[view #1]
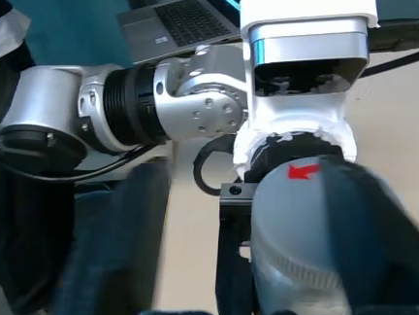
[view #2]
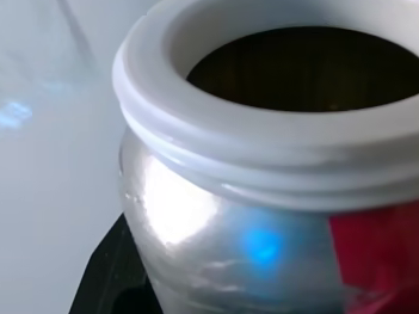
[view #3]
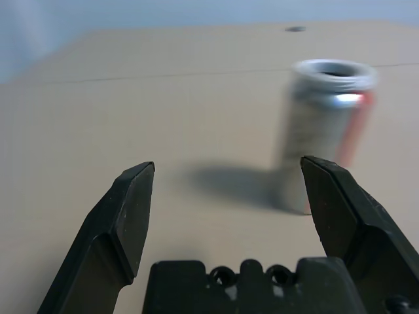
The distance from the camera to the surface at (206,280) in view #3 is 6cm.
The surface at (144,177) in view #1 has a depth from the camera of 11cm.
